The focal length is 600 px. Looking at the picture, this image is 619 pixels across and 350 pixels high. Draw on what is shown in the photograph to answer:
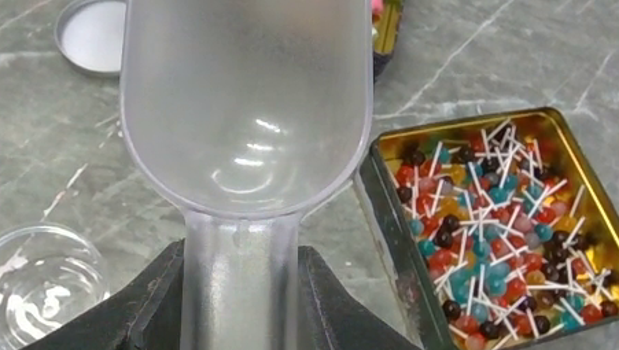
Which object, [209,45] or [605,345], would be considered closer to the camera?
[209,45]

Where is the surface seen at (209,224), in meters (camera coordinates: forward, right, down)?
(0.128, -0.022, 0.011)

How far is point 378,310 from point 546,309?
0.424 feet

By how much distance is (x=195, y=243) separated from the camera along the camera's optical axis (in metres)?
0.128

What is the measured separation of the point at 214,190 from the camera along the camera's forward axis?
0.131 m

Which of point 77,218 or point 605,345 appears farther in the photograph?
point 605,345

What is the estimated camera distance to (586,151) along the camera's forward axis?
55.8cm

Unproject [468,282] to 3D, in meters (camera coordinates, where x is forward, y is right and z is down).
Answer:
(0.452, 0.117, 0.080)

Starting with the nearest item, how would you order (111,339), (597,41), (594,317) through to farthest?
(111,339) → (594,317) → (597,41)

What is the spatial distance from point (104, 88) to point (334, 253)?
228mm

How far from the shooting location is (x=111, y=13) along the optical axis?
512mm

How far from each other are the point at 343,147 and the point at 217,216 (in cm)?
3.2

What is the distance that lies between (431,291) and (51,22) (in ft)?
1.241

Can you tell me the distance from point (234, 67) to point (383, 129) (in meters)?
0.387

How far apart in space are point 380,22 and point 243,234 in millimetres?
460

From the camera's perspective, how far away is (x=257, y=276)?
5.04 inches

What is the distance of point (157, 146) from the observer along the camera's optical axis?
131 mm

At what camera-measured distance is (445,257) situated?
0.458 metres

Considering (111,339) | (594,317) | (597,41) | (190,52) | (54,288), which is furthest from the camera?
(597,41)

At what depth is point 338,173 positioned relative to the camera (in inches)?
5.22

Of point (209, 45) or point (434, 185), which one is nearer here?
point (209, 45)

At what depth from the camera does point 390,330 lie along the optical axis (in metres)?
0.092

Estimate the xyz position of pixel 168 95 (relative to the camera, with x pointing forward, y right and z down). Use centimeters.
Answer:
(13.6, -3.3, -1.8)
